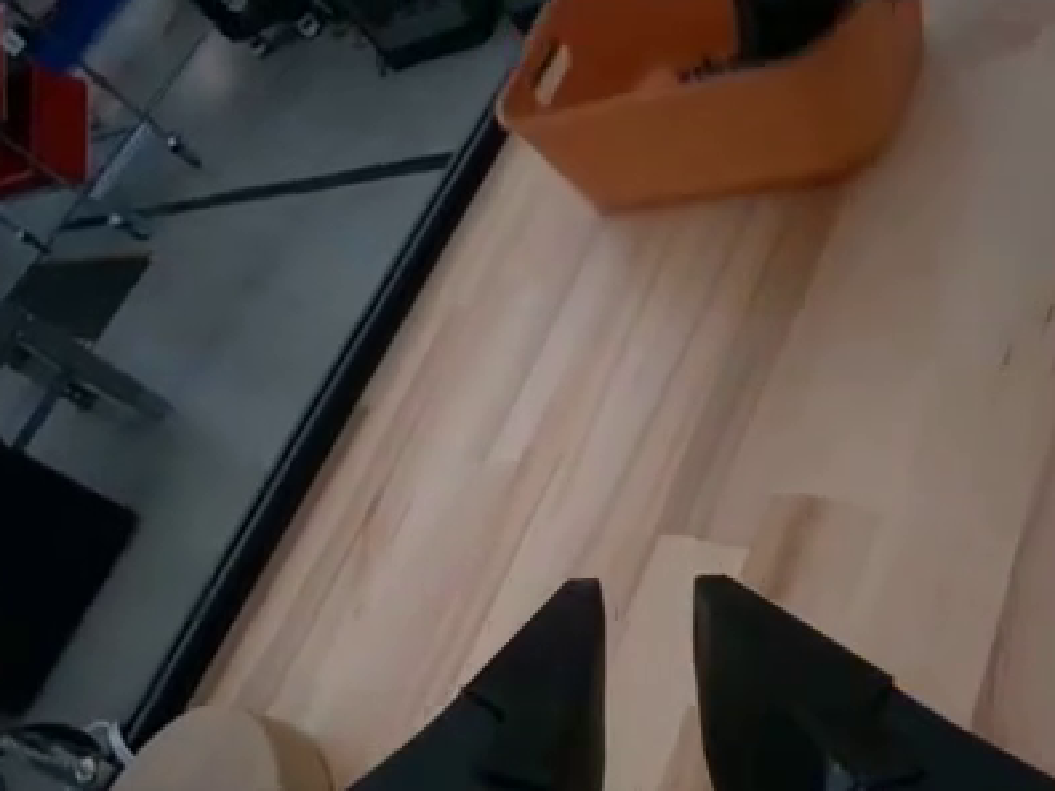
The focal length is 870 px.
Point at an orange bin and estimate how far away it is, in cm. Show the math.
Location: (662, 131)
Endpoints: (502, 95), (909, 95)
Apparent size = 909 − 502 = 407 px
Real size ≈ 20.6 cm
Distance = focal length × real size ÷ apparent size = 870 × 20.6 ÷ 407 = 44.0 cm
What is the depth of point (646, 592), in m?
0.355
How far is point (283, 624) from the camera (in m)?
0.474
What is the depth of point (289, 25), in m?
3.606
